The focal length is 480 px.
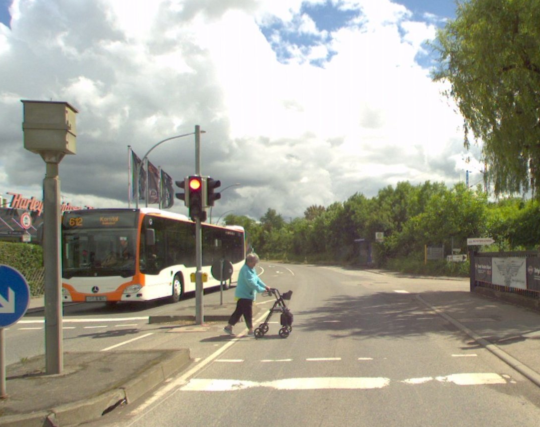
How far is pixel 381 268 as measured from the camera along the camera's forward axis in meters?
43.7

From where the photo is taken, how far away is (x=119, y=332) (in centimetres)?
1014

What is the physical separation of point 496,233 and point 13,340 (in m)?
33.5

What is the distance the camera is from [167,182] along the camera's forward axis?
38576 mm

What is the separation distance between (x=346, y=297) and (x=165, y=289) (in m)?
5.88

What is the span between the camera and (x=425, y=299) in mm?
13901

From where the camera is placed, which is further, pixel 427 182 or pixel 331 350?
pixel 427 182

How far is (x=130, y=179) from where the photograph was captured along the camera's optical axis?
1223 inches

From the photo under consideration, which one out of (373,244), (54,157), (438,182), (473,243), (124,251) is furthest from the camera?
(373,244)

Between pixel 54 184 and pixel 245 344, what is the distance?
12.6ft

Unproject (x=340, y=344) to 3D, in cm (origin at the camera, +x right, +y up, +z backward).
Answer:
(121, -215, -781)

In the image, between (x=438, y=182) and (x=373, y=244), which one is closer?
(x=438, y=182)

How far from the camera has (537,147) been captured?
16.9 meters

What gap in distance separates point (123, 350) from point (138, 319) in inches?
212

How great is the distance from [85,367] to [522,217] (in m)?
35.0

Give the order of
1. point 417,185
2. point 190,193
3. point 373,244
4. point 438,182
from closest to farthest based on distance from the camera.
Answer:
point 190,193 → point 438,182 → point 373,244 → point 417,185

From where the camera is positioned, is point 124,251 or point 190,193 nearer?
point 190,193

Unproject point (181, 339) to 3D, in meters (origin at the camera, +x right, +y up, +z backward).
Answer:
(-1.51, -2.26, -9.02)

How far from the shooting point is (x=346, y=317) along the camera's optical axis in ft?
36.1

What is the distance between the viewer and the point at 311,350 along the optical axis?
7430mm

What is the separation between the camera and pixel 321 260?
74.0m

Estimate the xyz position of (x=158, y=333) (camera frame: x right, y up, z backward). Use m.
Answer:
(-2.03, -2.30, -9.69)

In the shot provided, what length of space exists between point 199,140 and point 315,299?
23.7 ft
